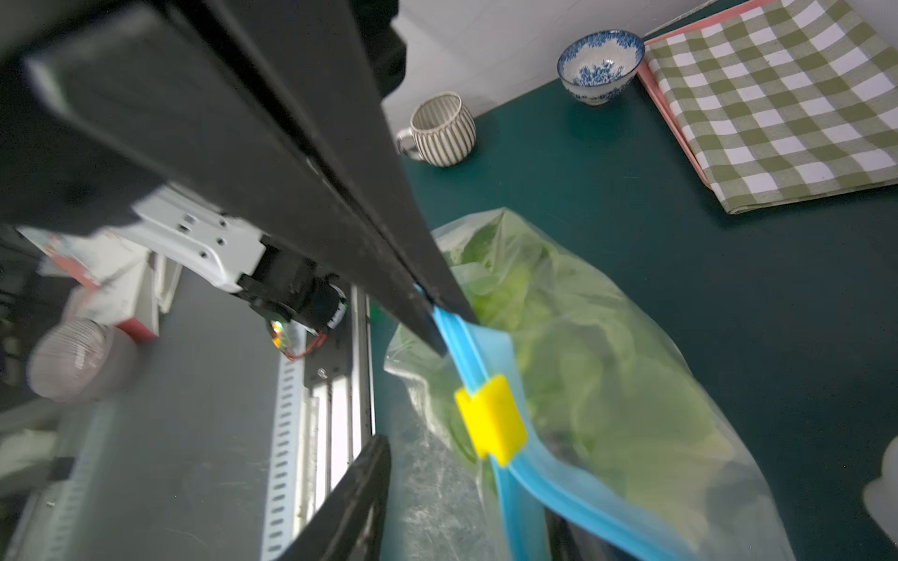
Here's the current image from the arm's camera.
<question>Camera-to-striped mug at 442,128 range?</question>
<answer>19.4 inches.</answer>
<question>Tell me the width of the striped mug at 442,128 in the real world.</question>
<answer>4.6 inches.</answer>
<question>what is distance between the striped mug at 442,128 and the blue-patterned bowl at 600,66</question>
<answer>10.6 inches.</answer>
<question>What's the distance from my viewpoint to the blue-patterned bowl at 600,66?</question>
<answer>19.8 inches.</answer>
